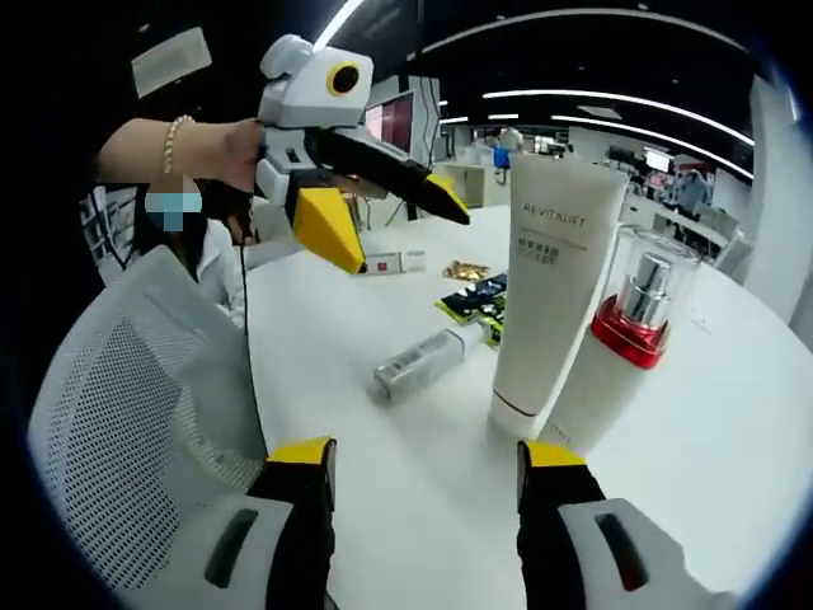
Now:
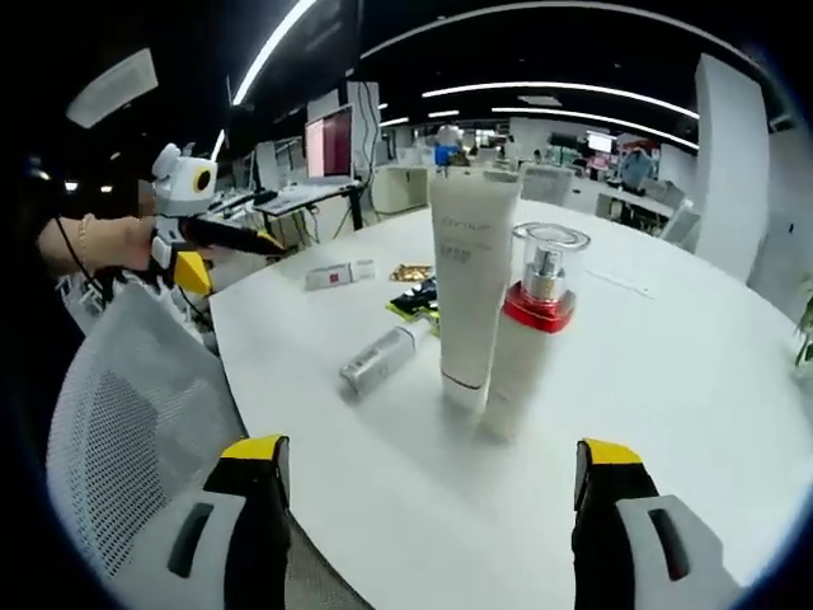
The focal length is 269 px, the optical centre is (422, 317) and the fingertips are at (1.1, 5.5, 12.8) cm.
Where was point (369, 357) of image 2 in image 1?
[410, 360]
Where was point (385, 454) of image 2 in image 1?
[411, 475]
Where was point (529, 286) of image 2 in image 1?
[625, 303]
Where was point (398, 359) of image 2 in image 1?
[442, 366]
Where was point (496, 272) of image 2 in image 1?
[586, 279]
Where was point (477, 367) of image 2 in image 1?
[537, 391]
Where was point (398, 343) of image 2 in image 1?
[444, 348]
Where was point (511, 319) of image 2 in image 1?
[597, 341]
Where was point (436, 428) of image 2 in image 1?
[476, 453]
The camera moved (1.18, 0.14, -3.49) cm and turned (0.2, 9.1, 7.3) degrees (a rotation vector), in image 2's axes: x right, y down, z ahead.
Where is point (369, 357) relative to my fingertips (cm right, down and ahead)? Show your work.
Match in image 1: (410, 360)
Lens distortion: small
Corrected for the turn = (410, 360) rotated by (-0.2, -9.1, -7.3) degrees = (372, 366)
Parallax in y = 366 - 357 = 9 px, too small to triangulate
Depth ≈ 25.6 cm
Right of the camera ≈ -5.2 cm
Down from the camera ≈ 3.9 cm
Offset = (right, down, depth) - fingertips = (-5.2, 3.9, 25.6) - (1.1, 5.5, 12.8) = (-6.3, -1.6, 12.8) cm
Would the fingertips close on that exact spot? no
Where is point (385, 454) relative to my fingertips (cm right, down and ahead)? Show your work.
Match in image 1: (411, 475)
Lens distortion: too large to triangulate
Depth ≈ 20.2 cm
Right of the camera ≈ -3.1 cm
Down from the camera ≈ 11.3 cm
Offset = (right, down, depth) - fingertips = (-3.1, 11.3, 20.2) - (1.1, 5.5, 12.8) = (-4.2, 5.8, 7.4) cm
Would the fingertips close on that exact spot? no
